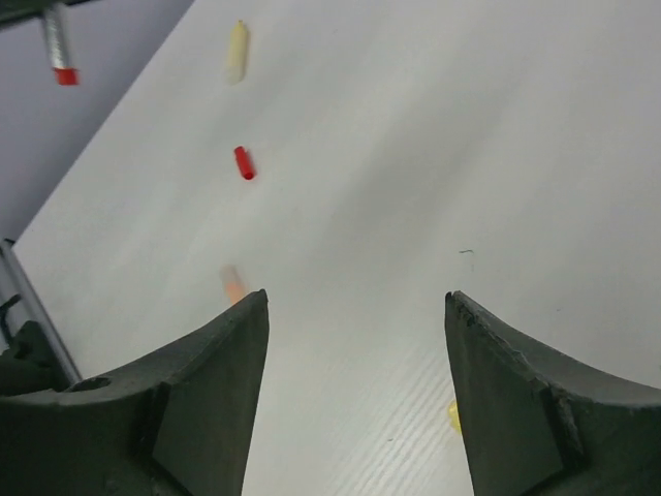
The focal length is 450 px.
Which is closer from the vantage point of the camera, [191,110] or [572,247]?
[572,247]

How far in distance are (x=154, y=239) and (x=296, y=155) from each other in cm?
19.3

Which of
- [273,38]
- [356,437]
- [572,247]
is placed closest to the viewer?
[572,247]

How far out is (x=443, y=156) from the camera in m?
0.350

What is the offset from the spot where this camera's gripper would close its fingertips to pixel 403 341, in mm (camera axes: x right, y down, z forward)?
(43, 48, 159)

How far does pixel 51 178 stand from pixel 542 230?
0.715 m

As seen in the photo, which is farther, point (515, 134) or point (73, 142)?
point (73, 142)

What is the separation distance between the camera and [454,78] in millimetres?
373

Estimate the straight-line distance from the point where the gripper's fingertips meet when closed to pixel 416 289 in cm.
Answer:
17.8

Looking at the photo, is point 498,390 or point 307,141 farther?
point 307,141

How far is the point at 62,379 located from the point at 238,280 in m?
0.232

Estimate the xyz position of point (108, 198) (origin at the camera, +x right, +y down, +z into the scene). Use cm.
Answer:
(-28.3, -6.3, 59.0)

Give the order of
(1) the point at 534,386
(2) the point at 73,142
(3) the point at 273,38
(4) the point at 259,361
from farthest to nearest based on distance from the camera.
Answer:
(2) the point at 73,142, (3) the point at 273,38, (4) the point at 259,361, (1) the point at 534,386

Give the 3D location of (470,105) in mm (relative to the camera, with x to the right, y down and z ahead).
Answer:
(114, -115, 355)

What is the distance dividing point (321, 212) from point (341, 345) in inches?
4.77

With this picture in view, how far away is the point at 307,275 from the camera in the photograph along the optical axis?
0.375 metres

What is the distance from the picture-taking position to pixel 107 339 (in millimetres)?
481

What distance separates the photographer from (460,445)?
0.868 ft

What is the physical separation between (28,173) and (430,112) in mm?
619

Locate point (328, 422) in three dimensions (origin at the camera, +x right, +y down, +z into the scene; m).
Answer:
(-0.001, 0.123, 0.315)

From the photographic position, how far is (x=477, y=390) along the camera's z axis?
10.5cm

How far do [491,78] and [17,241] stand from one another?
72.6 centimetres

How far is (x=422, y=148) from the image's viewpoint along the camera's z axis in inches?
14.31

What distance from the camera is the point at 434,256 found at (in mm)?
321

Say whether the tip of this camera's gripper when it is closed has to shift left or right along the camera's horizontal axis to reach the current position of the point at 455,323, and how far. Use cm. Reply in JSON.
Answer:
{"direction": "right", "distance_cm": 2.8}

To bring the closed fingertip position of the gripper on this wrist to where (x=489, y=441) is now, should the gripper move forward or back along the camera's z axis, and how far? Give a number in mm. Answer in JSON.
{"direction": "back", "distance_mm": 52}

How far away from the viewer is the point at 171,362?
0.089 m
